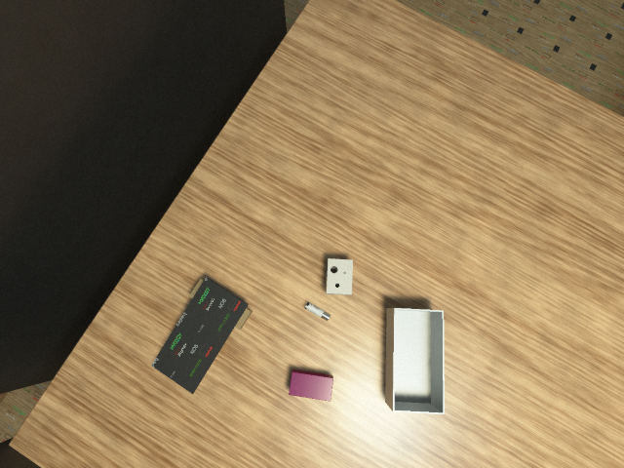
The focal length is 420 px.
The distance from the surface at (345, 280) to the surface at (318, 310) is 8.0 cm.
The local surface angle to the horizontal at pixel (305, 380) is 0°.
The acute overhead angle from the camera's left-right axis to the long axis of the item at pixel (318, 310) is 29°.
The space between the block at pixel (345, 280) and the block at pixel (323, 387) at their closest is 14.6 cm.
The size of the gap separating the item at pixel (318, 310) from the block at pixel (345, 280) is 2.9 cm.
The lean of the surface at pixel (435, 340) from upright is 1°.
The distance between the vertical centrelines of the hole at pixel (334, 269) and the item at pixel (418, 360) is 21.1 cm.
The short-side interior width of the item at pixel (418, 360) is 8.1 cm.
